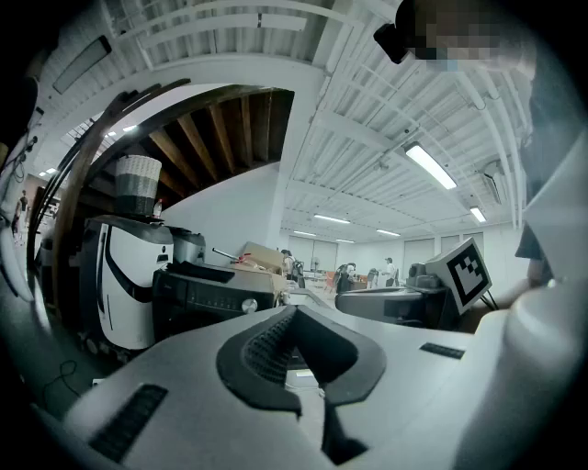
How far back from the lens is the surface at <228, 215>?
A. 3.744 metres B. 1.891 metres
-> B
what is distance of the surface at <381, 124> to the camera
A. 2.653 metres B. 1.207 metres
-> B
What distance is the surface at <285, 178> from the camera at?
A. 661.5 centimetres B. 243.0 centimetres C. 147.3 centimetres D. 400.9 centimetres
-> B
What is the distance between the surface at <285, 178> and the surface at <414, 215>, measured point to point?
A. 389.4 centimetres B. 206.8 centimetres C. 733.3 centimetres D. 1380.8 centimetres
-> A
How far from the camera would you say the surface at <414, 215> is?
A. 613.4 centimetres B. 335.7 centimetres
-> B
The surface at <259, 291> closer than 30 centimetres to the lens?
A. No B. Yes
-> A
